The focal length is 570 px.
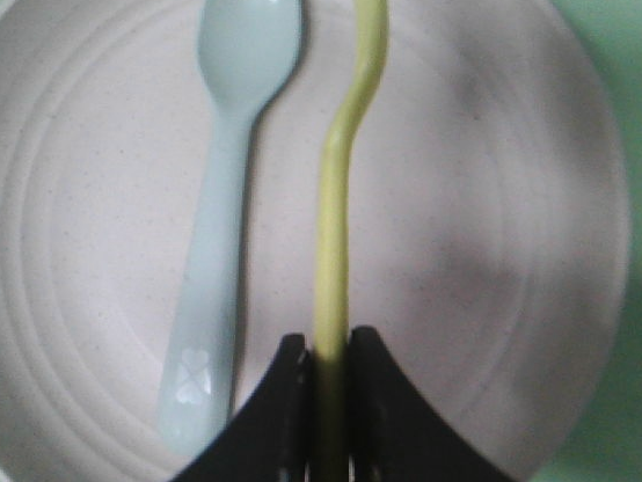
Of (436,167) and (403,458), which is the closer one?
(403,458)

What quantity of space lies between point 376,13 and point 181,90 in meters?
0.08

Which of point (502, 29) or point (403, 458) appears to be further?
point (502, 29)

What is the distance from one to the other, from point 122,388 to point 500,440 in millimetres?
111

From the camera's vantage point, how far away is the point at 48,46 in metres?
0.17

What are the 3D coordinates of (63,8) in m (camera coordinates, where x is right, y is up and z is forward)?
(-0.078, 0.070, 0.172)

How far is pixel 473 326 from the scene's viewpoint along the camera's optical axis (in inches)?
6.79

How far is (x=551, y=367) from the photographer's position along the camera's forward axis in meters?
0.15

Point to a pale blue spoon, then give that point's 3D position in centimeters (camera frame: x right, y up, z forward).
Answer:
(228, 188), at (-2.8, 1.6, 17.1)

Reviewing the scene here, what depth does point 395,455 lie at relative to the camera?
0.07 meters

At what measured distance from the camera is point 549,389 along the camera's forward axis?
0.15 meters

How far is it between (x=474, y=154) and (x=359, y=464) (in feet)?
0.35

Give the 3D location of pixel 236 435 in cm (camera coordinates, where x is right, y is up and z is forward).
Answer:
(-1.1, -2.6, 7.8)

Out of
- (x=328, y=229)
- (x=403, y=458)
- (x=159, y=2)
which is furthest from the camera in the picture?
(x=159, y=2)

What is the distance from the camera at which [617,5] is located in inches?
6.69

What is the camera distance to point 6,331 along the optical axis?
174 mm

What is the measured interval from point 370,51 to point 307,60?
0.197 ft

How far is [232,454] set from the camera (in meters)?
0.07

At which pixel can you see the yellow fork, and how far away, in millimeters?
[333, 246], 106 millimeters
